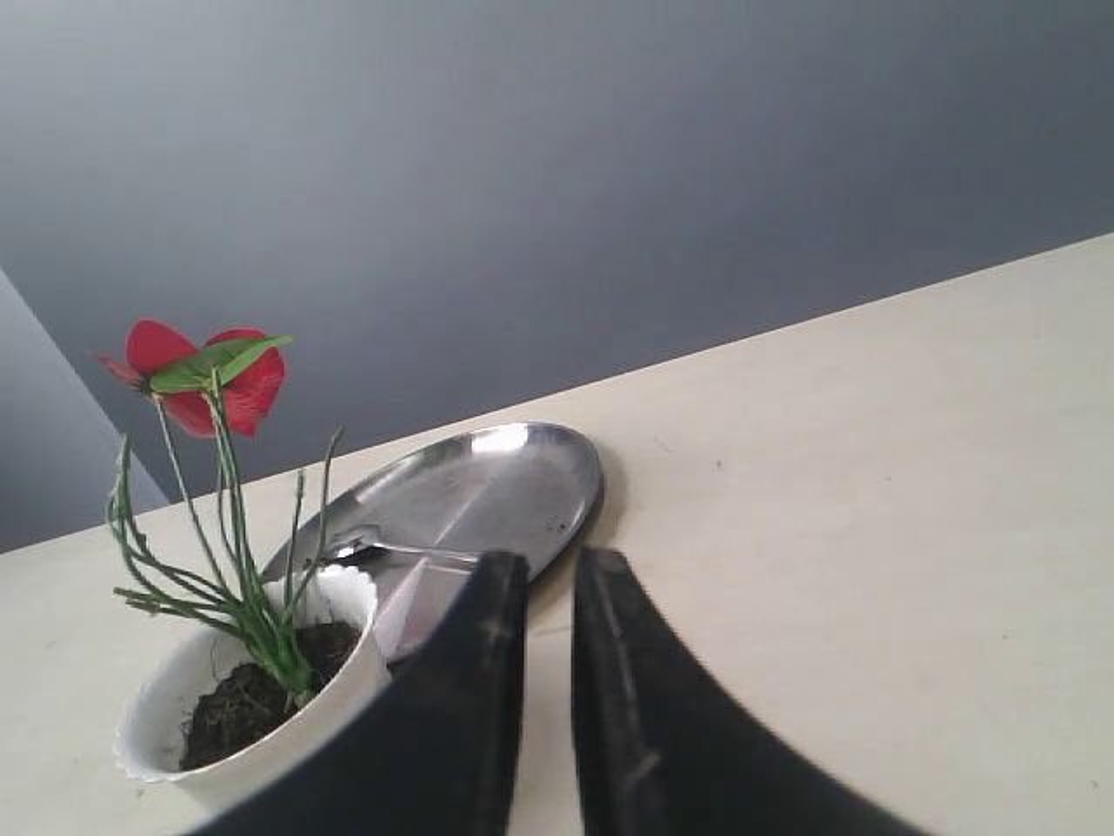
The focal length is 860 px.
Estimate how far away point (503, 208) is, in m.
0.989
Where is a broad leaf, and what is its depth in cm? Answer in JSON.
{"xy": [234, 356], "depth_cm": 51.5}
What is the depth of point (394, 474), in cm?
68.0
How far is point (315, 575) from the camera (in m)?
0.436
